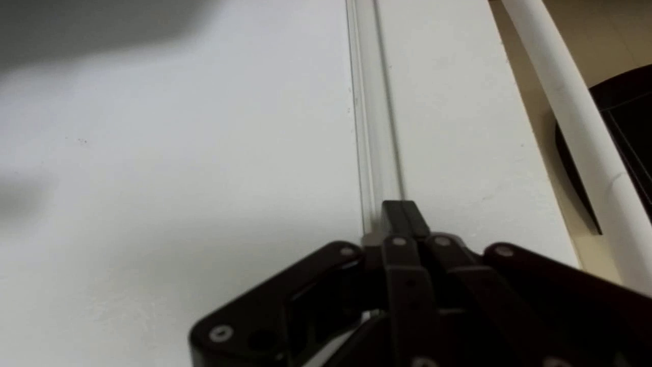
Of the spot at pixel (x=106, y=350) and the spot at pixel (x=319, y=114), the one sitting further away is the spot at pixel (x=319, y=114).
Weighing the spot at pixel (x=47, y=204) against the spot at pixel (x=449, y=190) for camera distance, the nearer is the spot at pixel (x=449, y=190).
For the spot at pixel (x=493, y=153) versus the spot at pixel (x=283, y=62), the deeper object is the spot at pixel (x=283, y=62).
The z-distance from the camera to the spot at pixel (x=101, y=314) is 18.6 cm.
